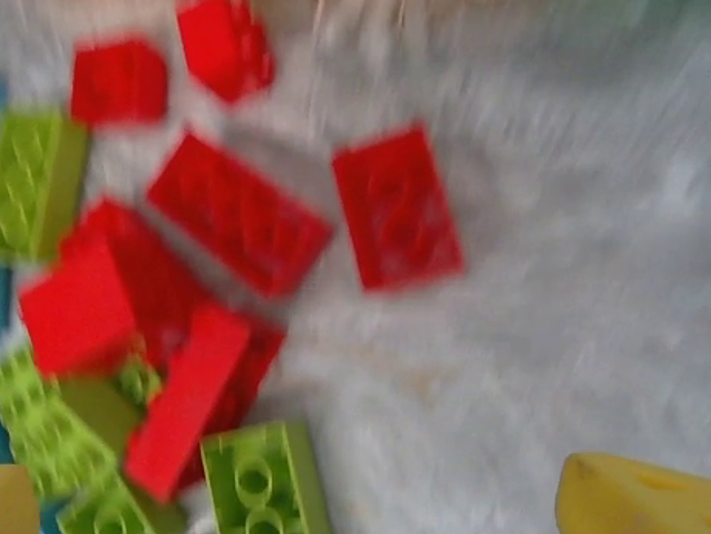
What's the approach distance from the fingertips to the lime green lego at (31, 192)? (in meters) about 0.164 meters
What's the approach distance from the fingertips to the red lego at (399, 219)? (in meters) about 0.111 meters
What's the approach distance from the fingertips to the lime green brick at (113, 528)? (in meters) about 0.085 meters
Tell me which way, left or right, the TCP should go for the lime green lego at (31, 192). left
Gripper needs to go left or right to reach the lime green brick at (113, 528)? left
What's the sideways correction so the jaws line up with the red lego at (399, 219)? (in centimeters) right: 3.5 centimeters
